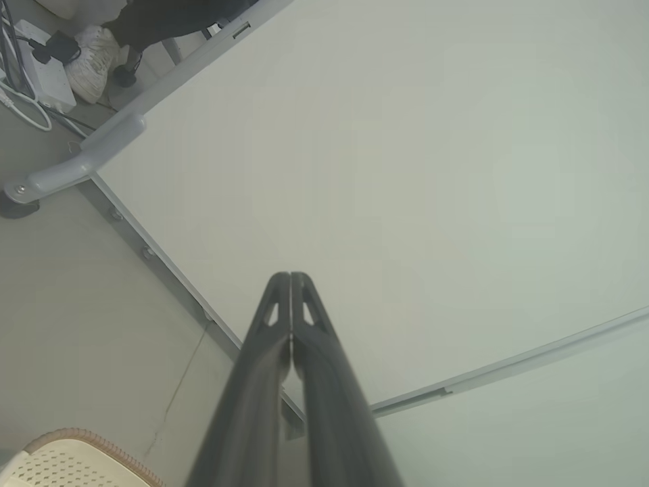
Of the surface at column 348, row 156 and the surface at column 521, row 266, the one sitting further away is the surface at column 521, row 266.
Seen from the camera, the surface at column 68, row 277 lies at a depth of 58 centimeters.
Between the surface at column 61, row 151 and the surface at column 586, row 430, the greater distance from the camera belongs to the surface at column 586, row 430.
